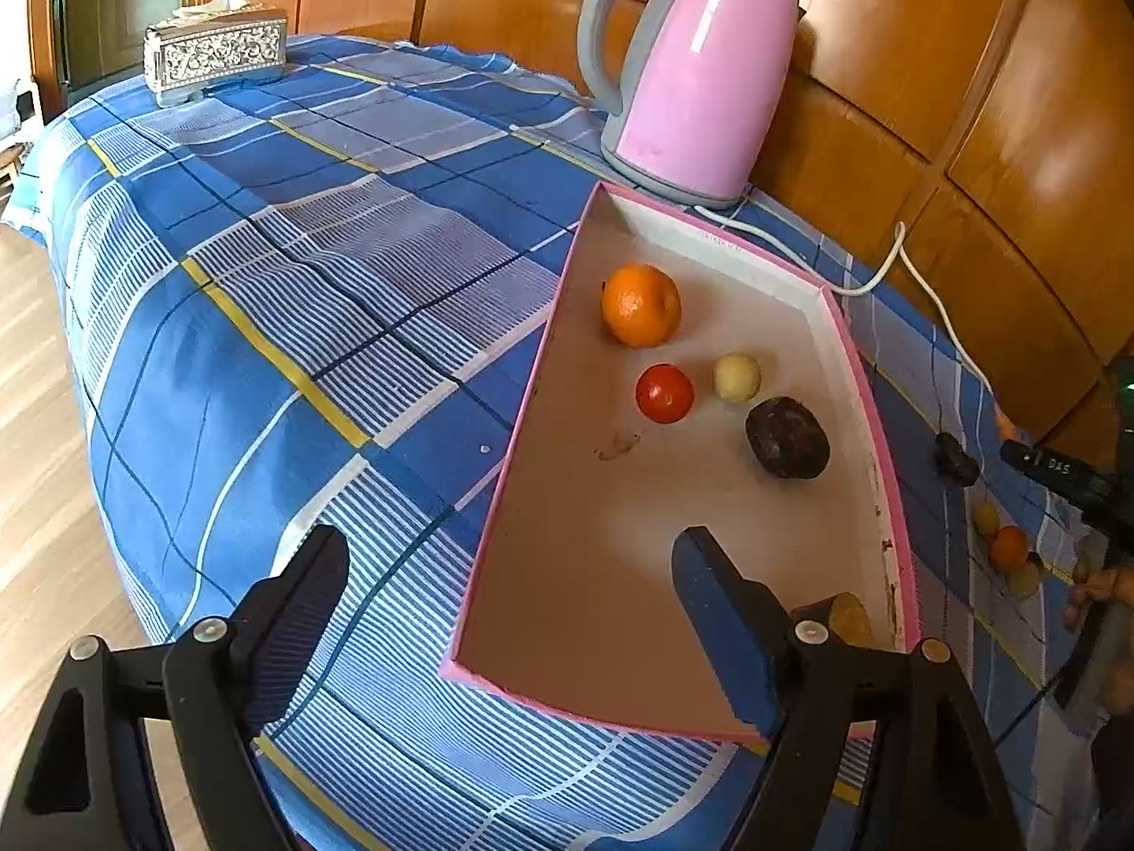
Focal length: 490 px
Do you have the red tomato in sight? Yes.
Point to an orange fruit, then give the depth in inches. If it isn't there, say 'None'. (641, 306), 8.4 in
